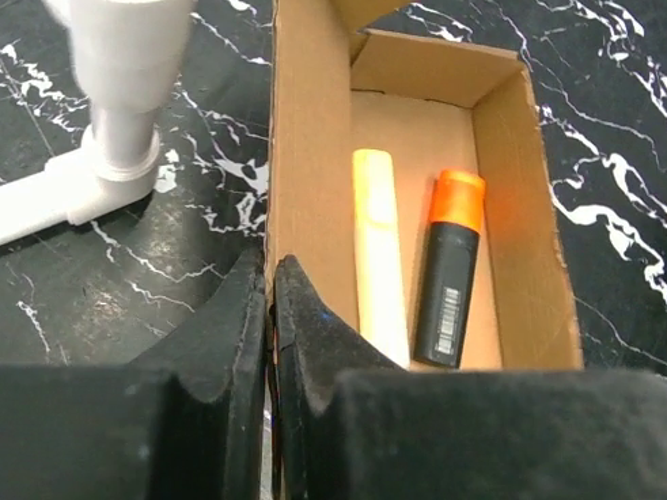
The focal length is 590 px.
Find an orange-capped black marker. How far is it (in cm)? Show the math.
Location: (461, 188)
Endpoints: (424, 264), (473, 272)
Size in the image = √((473 − 424)² + (272 − 264)²) = 50 px
Actual size ≈ 2.4 cm
Depth = focal length × actual size / size in the image = 590 × 2.4 / 50 = 28.3 cm
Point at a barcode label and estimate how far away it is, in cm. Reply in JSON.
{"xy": [448, 315], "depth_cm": 28.3}
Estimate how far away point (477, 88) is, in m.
0.334
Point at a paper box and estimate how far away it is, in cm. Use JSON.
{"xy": [424, 98], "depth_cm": 34.4}
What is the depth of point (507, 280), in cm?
29.6
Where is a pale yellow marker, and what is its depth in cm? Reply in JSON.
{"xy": [376, 213], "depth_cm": 29.6}
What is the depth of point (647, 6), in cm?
43.1
